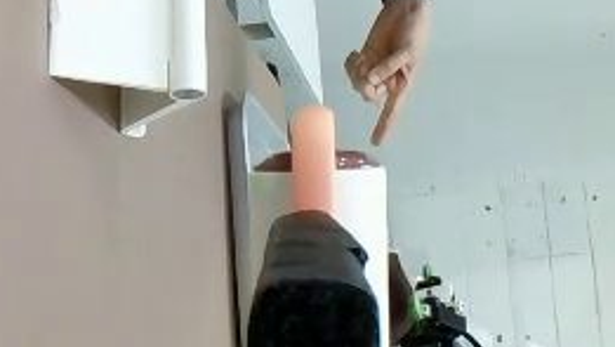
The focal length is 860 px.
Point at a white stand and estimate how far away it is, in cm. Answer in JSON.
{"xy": [123, 10], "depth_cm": 58.4}
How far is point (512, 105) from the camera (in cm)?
413.7
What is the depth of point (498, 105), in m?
4.156
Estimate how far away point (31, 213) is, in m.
0.509
